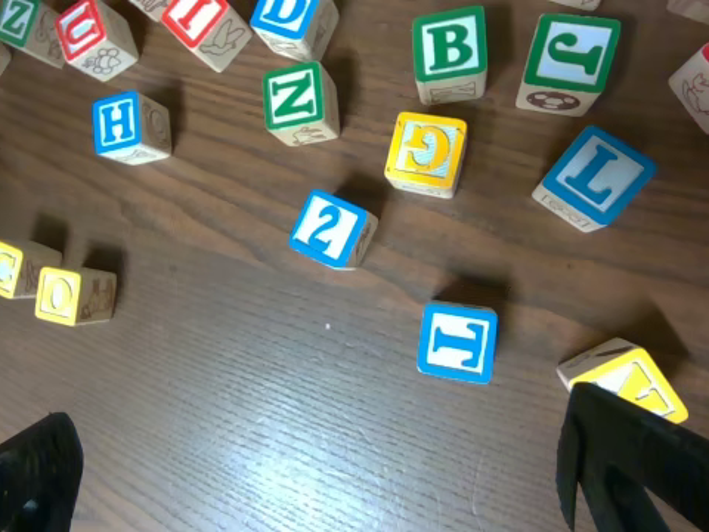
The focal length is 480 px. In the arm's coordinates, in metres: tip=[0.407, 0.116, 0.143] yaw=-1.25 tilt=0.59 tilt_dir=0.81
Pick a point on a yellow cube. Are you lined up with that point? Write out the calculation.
Yellow cube: at (430, 138)
Spot straight below the gripper: (396, 358)
Gap right in the picture ~ 0.019 m
Gap up in the picture ~ 0.098 m
Picture right, in the arm's axes = (cos(yaw), sin(yaw)) = (cos(-1.25), sin(-1.25)) = (0.315, -0.949)
Picture up, in the arm's axes = (-sin(yaw), cos(yaw)) = (0.949, 0.315)
Move = gap right * picture right + gap up * picture up = 0.019 * (0.315, -0.949) + 0.098 * (0.949, 0.315) = (0.099, 0.013) m
Goal = tip + move = (0.407, 0.116) + (0.099, 0.013) = (0.506, 0.129) m
Length of the move = sqrt(0.099**2 + 0.013**2) = 0.100 m
Lined up (within 0.02 m)? 0.100 >= 0.02, so no
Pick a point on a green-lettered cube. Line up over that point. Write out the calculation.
Green-lettered cube: at (449, 34)
Spot straight below the gripper: (396, 358)
Gap right in the picture ~ 0.028 m
Gap up in the picture ~ 0.142 m
Picture right, in the arm's axes = (cos(yaw), sin(yaw)) = (cos(-1.25), sin(-1.25)) = (0.315, -0.949)
Picture up, in the arm's axes = (-sin(yaw), cos(yaw)) = (0.949, 0.315)
Move = gap right * picture right + gap up * picture up = 0.028 * (0.315, -0.949) + 0.142 * (0.949, 0.315) = (0.144, 0.018) m
Goal = tip + move = (0.407, 0.116) + (0.144, 0.018) = (0.551, 0.134) m
Length of the move = sqrt(0.144**2 + 0.018**2) = 0.145 m
Lined up before moving (within 0.02 m)? 0.145 >= 0.02, so no
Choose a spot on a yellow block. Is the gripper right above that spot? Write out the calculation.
Yellow block: at (0, 272)
Spot straight below the gripper: (396, 358)
Gap right in the picture ~ -0.228 m
Gap up in the picture ~ 0.043 m
Picture right, in the arm's axes = (cos(yaw), sin(yaw)) = (cos(-1.25), sin(-1.25)) = (0.315, -0.949)
Picture up, in the arm's axes = (-sin(yaw), cos(yaw)) = (0.949, 0.315)
Move = gap right * picture right + gap up * picture up = -0.228 * (0.315, -0.949) + 0.043 * (0.949, 0.315) = (-0.031, 0.230) m
Goal = tip + move = (0.407, 0.116) + (-0.031, 0.230) = (0.376, 0.346) m
Length of the move = sqrt((-0.031)**2 + 0.230**2) = 0.232 m
Lined up (within 0.02 m)? 0.232 >= 0.02, so no
